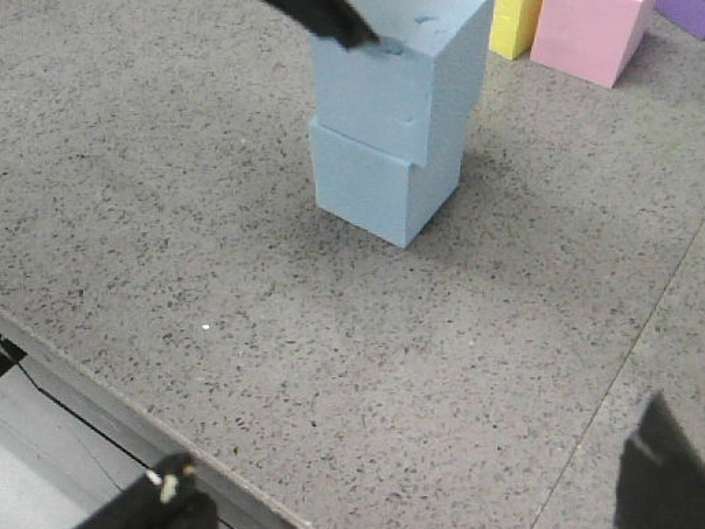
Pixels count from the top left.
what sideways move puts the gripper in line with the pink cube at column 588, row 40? 0.116 m to the right to line up with the pink cube at column 588, row 40.
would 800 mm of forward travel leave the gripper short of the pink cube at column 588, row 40 no
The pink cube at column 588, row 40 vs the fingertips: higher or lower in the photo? In the photo, the pink cube at column 588, row 40 appears higher than the fingertips.
